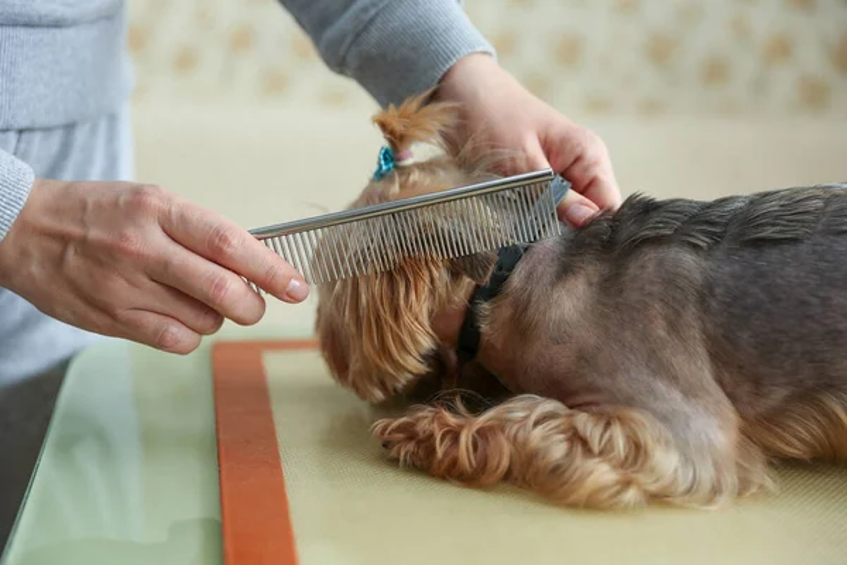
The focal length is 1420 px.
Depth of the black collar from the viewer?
0.771 metres, roughly.

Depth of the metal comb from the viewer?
0.750 metres, roughly.

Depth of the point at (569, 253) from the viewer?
0.764 metres, roughly.

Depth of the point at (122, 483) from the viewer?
0.698 metres, roughly.

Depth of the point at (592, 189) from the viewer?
0.848 metres, roughly.

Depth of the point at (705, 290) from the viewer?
0.716 metres, roughly.

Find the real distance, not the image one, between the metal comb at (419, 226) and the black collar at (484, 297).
About 0.056 metres, straight-line.

